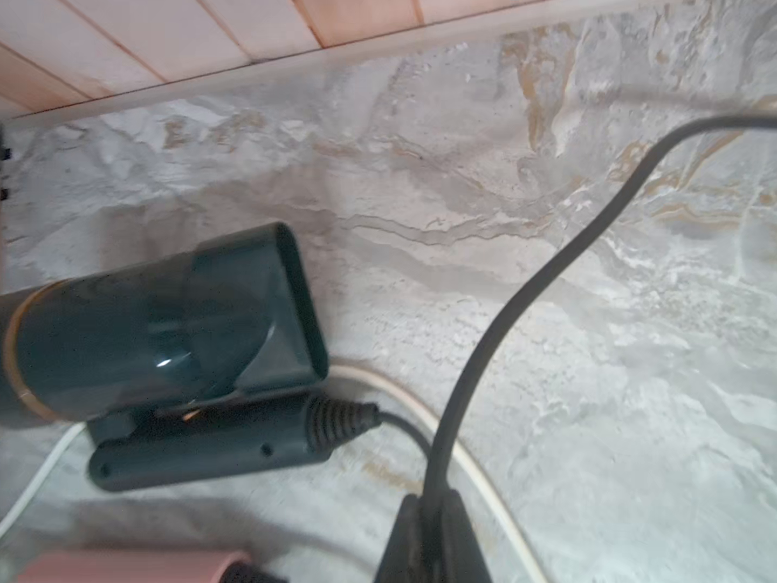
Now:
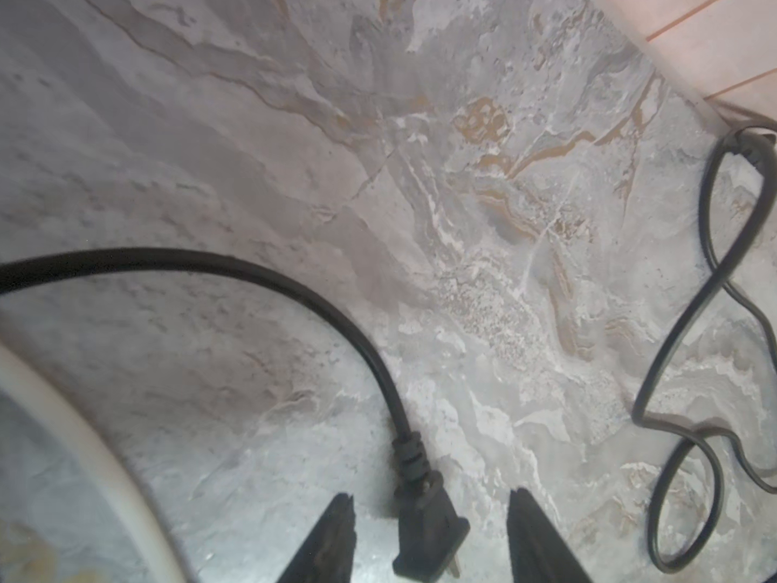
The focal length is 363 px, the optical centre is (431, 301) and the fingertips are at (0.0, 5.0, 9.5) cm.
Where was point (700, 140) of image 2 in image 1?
out of view
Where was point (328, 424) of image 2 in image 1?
[580, 424]
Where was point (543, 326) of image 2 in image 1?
out of view
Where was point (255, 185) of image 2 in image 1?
[492, 284]
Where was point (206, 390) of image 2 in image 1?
[497, 409]
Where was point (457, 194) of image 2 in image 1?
[632, 225]
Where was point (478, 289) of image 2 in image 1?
[683, 291]
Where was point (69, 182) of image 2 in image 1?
[418, 319]
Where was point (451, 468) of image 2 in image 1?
[714, 458]
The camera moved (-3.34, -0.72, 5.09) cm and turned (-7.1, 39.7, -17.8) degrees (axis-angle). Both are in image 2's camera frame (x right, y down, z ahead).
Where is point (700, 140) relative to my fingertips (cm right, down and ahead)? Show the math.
Same point in image 1: out of view, so can't triangulate
Depth ≈ 20.7 cm
Right of the camera ≈ 15.4 cm
Down from the camera ≈ -8.7 cm
Offset = (right, down, depth) - fingertips = (15.4, -8.7, 20.7) - (0.0, 5.0, 9.5) = (15.4, -13.7, 11.2) cm
Is that point where the fingertips would close? no
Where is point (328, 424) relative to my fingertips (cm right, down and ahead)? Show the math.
Same point in image 1: (580, 424)
Lens distortion: small
With the camera's turn undone = (580, 424) rotated by (7.1, -39.7, 17.8) degrees = (284, 373)
Parallax in y = 373 - 424 = -51 px
Pixels from centre = 373 - 301 = 72 px
Depth = (focal length · move down - pixels from centre · move ahead) / parallax = (363 · (-0.72) - 72 · 5.09) / (-51) = (-261.36 - 366.48) / (-51) = -627.84 / (-51) = 12.3 cm
Right of the camera ≈ -3.5 cm
Down from the camera ≈ 3.9 cm
Offset = (right, down, depth) - fingertips = (-3.5, 3.9, 12.3) - (0.0, 5.0, 9.5) = (-3.5, -1.1, 2.8) cm
Is that point where the fingertips would close? no
